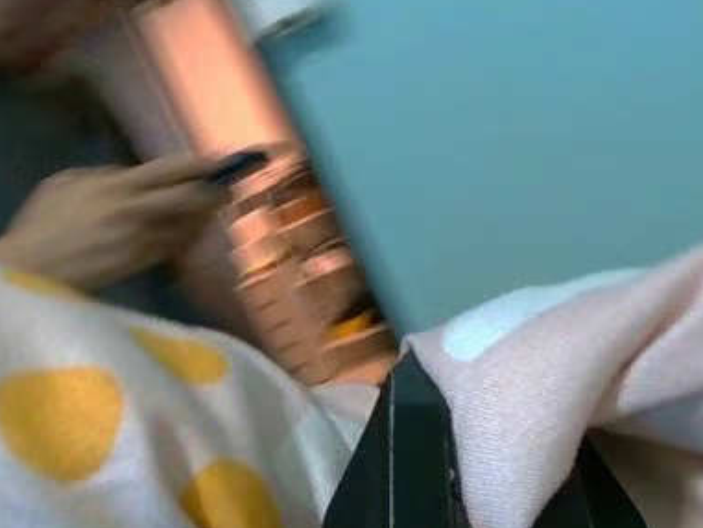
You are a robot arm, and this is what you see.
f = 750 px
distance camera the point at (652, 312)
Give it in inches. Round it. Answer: 3 in
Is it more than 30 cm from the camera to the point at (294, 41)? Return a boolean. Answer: True
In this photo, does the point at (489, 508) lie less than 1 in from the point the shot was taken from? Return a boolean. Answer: False
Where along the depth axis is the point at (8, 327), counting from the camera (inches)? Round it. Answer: 4 in
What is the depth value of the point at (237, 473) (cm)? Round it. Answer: 9 cm
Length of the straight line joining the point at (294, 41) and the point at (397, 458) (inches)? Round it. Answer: 21 in
